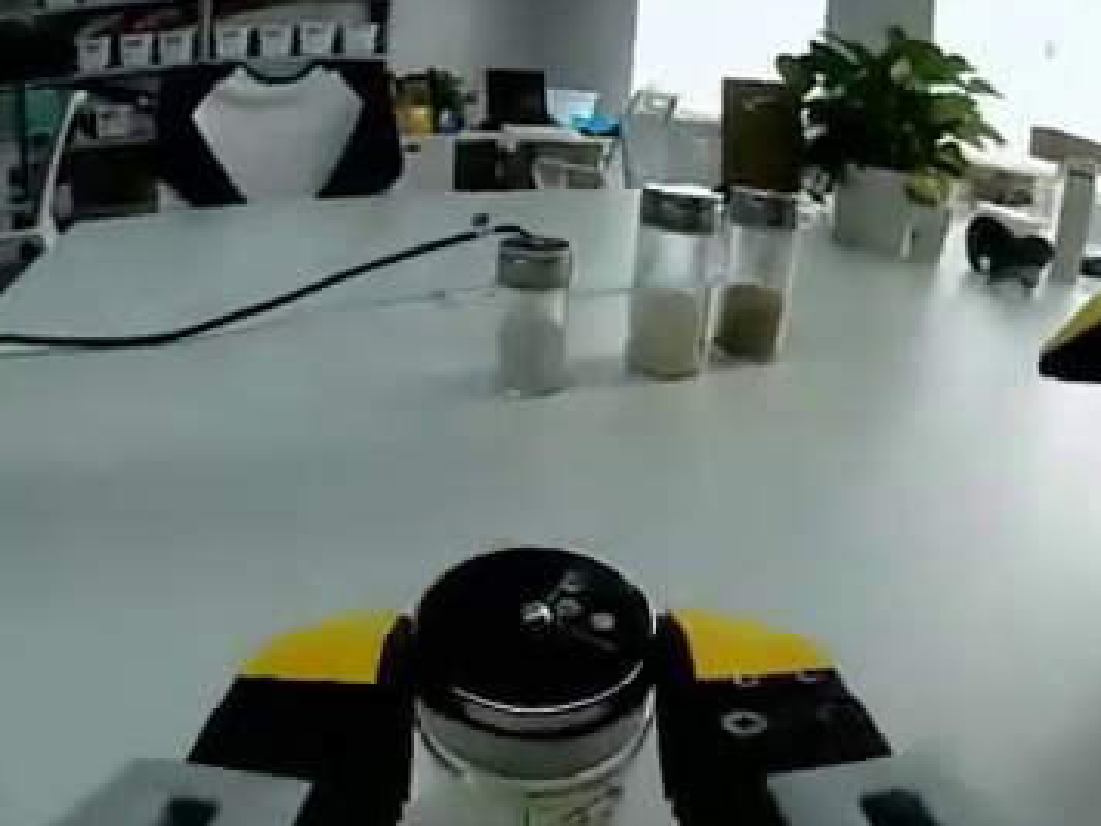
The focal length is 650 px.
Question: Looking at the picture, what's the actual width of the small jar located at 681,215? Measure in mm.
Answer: about 52 mm

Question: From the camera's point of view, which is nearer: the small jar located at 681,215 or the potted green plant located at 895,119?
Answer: the small jar

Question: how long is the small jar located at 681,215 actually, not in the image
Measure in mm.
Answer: about 128 mm

